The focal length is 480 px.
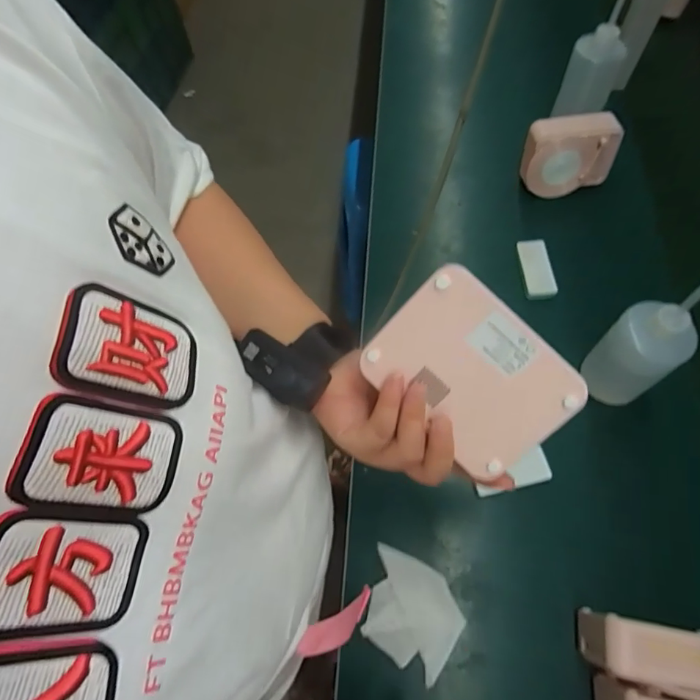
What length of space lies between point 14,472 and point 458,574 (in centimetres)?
50.2

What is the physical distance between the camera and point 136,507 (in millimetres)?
187

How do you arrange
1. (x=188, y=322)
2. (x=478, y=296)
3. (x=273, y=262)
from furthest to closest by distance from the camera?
(x=273, y=262), (x=478, y=296), (x=188, y=322)

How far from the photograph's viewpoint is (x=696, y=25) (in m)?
0.85

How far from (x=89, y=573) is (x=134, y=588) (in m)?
0.02

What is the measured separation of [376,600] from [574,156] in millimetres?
643

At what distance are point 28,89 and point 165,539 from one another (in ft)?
0.59

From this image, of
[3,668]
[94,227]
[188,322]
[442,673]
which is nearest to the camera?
[3,668]

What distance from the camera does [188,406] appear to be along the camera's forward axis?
20.3 centimetres

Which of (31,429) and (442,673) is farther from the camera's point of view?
(442,673)

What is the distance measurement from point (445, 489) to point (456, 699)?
0.21m

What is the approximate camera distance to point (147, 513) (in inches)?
7.51

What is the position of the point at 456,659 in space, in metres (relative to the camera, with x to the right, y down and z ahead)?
(0.112, 0.327, 0.506)

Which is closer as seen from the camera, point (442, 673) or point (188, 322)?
point (188, 322)

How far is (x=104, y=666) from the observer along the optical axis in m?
0.17

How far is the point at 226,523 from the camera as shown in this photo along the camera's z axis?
22.9 cm

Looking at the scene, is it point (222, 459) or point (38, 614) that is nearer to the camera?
point (38, 614)

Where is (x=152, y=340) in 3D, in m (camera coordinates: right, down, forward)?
(-0.080, -0.004, 0.193)

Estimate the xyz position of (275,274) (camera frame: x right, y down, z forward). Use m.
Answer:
(-0.060, -0.061, 0.386)

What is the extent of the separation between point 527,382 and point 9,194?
0.28 m

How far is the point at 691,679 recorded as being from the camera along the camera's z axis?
0.41 metres

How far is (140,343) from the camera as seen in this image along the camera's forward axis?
7.41 inches

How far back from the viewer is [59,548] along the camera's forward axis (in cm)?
17.0
